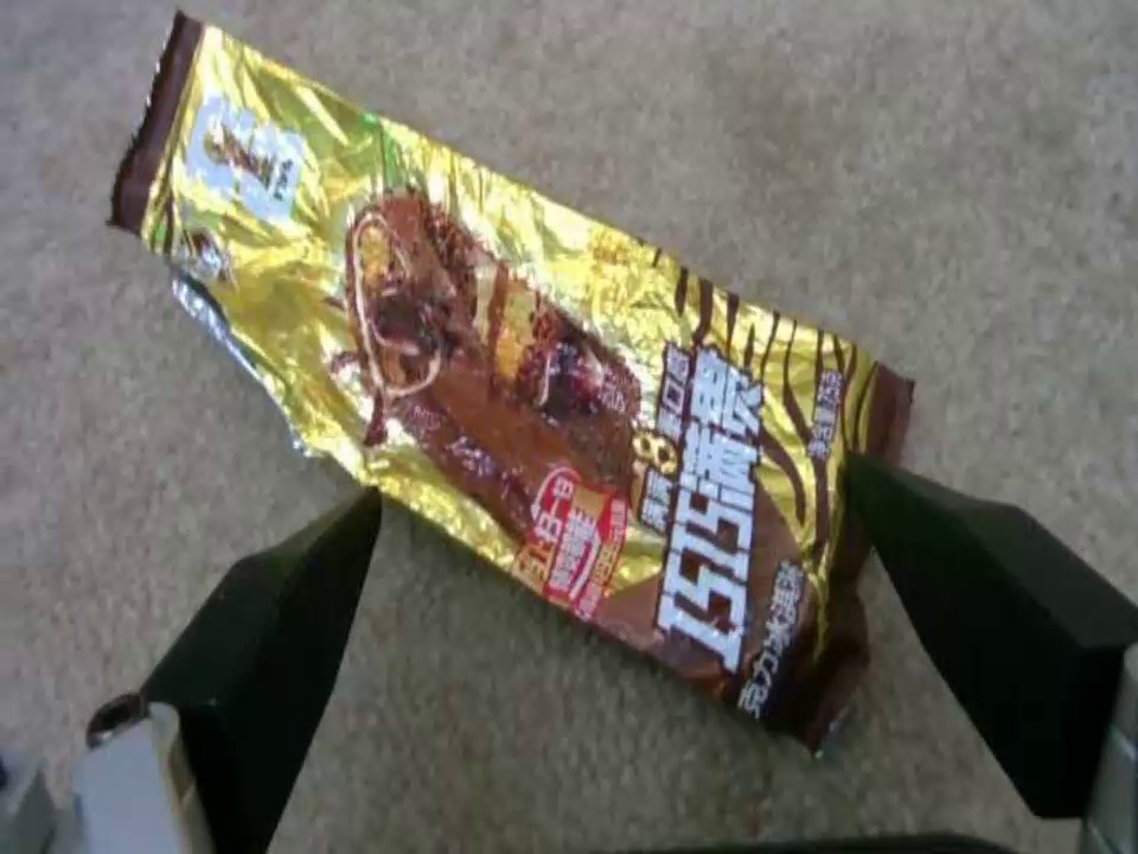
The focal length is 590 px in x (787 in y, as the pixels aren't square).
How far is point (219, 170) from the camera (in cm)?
15.8
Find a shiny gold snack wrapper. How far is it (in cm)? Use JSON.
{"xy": [630, 434], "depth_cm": 12.9}
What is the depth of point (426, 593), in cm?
13.8
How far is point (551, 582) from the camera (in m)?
0.12
